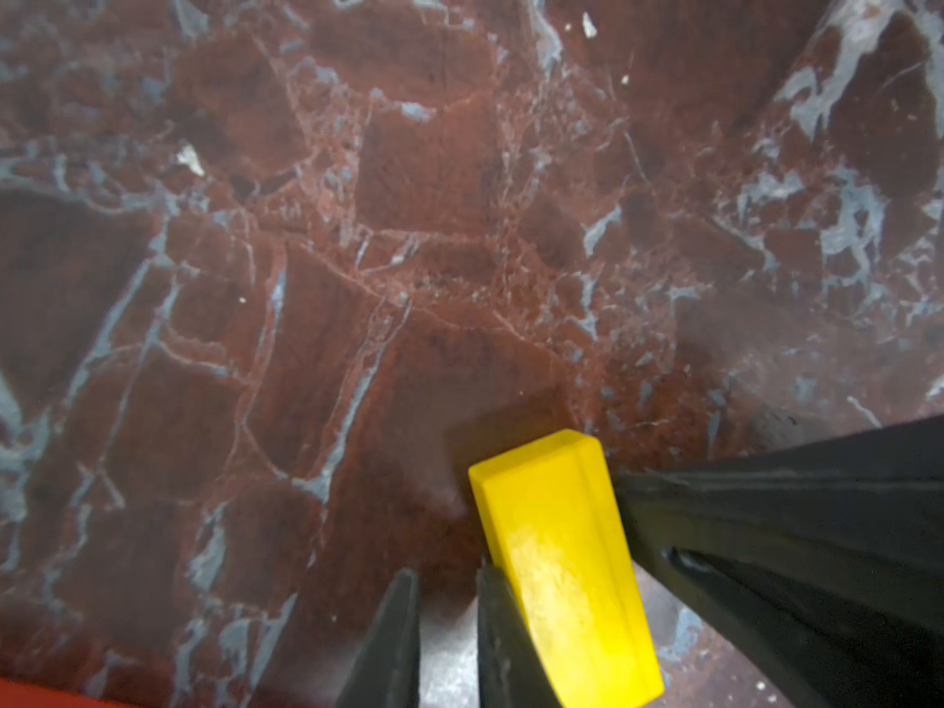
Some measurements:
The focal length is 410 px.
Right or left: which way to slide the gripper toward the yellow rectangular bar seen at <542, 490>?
Right.
